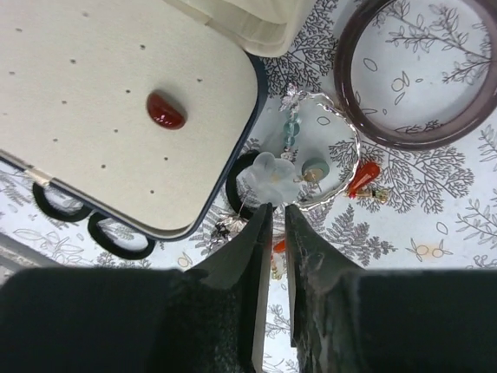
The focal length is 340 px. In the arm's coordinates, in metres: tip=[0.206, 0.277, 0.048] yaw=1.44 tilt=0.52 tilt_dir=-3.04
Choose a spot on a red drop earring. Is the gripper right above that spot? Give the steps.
Red drop earring: at (364, 179)
Going straight down, the gripper lands at: (287, 182)
Gap right in the image ≈ 0.040 m
Gap up in the image ≈ 0.000 m
Image right, in the arm's axes = (cos(yaw), sin(yaw)) = (cos(1.44), sin(1.44)) = (0.130, 0.991)
Image up, in the arm's axes = (-sin(yaw), cos(yaw)) = (-0.991, 0.130)
Move = gap right · image right + gap up · image up = 0.040 · (0.130, 0.991) + 0.000 · (-0.991, 0.130) = (0.005, 0.040) m
Target = tip + move = (0.206, 0.277) + (0.005, 0.040) = (0.211, 0.317) m
Distance to move = √(0.005² + 0.040²) = 0.040 m
Lined up (within 0.02 m)? 0.040 ≥ 0.02, so no
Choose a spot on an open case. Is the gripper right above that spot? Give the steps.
Open case: at (96, 68)
Going straight down, the gripper lands at: (287, 182)
Gap right in the image ≈ -0.077 m
Gap up in the image ≈ 0.059 m
Image right, in the arm's axes = (cos(yaw), sin(yaw)) = (cos(1.44), sin(1.44)) = (0.130, 0.991)
Image up, in the arm's axes = (-sin(yaw), cos(yaw)) = (-0.991, 0.130)
Move = gap right · image right + gap up · image up = -0.077 · (0.130, 0.991) + 0.059 · (-0.991, 0.130) = (-0.068, -0.069) m
Target = tip + move = (0.206, 0.277) + (-0.068, -0.069) = (0.138, 0.208) m
Distance to move = √((-0.068)² + (-0.069)²) = 0.097 m
Lined up (within 0.02 m)? 0.097 ≥ 0.02, so no
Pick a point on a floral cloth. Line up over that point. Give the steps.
Floral cloth: at (486, 182)
Going straight down, the gripper lands at: (287, 182)
Gap right in the image ≈ 0.103 m
Gap up in the image ≈ -0.001 m
Image right, in the arm's axes = (cos(yaw), sin(yaw)) = (cos(1.44), sin(1.44)) = (0.130, 0.991)
Image up, in the arm's axes = (-sin(yaw), cos(yaw)) = (-0.991, 0.130)
Move = gap right · image right + gap up · image up = 0.103 · (0.130, 0.991) + (-0.001) · (-0.991, 0.130) = (0.014, 0.102) m
Target = tip + move = (0.206, 0.277) + (0.014, 0.102) = (0.220, 0.379) m
Distance to move = √(0.014² + 0.102²) = 0.103 m
Already lined up (within 0.02 m)? 0.103 ≥ 0.02, so no
